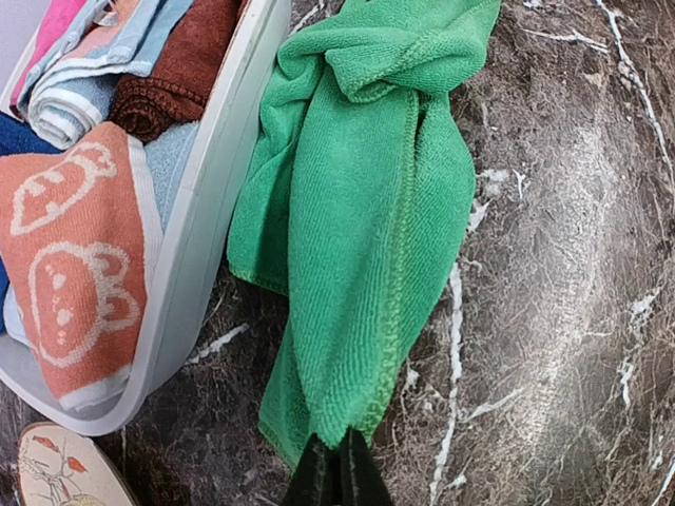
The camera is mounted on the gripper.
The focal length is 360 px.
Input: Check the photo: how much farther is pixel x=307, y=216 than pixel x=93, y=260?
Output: 3.2 cm
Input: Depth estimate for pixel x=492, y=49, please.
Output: 20.4 cm
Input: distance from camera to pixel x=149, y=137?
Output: 17.9 cm
